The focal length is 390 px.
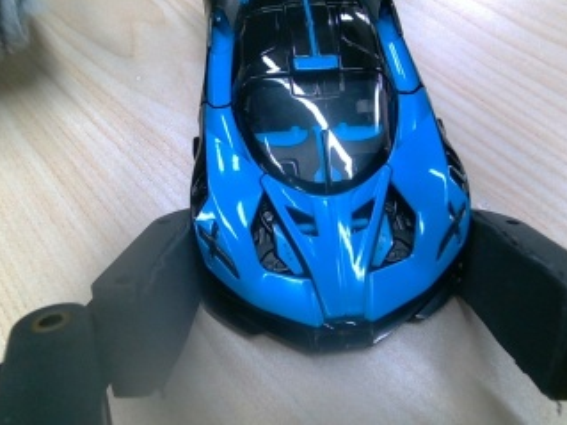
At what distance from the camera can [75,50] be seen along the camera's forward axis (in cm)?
15.7

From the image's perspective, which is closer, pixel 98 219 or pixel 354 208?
pixel 354 208

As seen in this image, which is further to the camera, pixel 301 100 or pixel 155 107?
pixel 155 107

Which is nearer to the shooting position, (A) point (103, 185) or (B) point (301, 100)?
(B) point (301, 100)

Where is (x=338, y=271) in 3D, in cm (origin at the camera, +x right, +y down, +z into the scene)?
(1.1, 1.2, 7.5)

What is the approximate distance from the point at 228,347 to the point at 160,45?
122 millimetres

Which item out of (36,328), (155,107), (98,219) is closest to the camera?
(36,328)

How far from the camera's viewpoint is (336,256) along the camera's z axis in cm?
7.6

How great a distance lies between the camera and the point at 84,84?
0.147m

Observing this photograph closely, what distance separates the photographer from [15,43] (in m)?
0.136

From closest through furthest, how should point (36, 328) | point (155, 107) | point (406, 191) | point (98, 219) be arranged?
point (36, 328) → point (406, 191) → point (98, 219) → point (155, 107)

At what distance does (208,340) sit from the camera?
0.318 feet

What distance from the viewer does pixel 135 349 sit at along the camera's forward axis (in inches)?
2.56

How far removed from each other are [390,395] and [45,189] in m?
0.117

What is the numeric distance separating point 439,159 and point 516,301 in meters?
0.033

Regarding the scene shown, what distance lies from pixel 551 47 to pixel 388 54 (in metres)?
0.099

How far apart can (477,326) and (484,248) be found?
1.11 inches

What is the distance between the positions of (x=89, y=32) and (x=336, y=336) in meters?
0.160

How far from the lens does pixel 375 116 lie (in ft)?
0.283

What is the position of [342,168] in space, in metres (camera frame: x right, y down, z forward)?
(0.013, -0.009, 0.082)

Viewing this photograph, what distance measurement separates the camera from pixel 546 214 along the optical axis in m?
0.111

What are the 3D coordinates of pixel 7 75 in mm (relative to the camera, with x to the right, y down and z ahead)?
(-105, -53, 151)

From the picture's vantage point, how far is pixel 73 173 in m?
0.126
